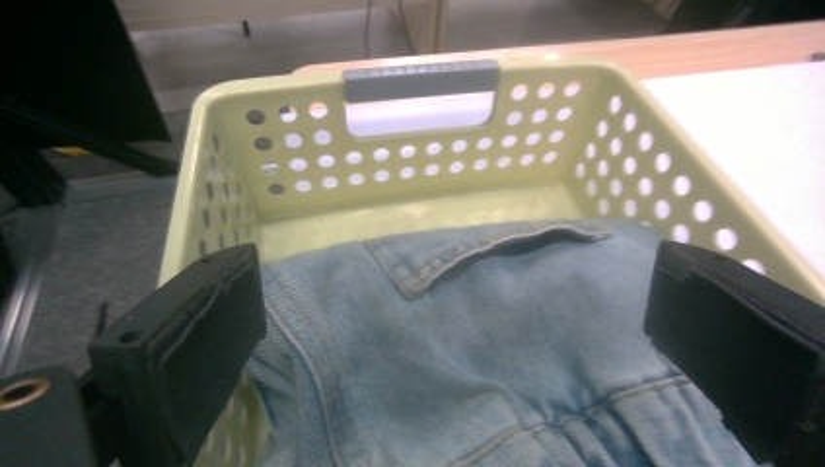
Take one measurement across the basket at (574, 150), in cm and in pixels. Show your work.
Actual size ≈ 21.1 cm
Edges: (183, 165), (725, 181)
Size in pixels = sqrt((725 - 183)^2 + (181 - 165)^2) = 542 px
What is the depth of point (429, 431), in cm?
13.5
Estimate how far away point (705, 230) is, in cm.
17.3
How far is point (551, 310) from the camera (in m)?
0.15
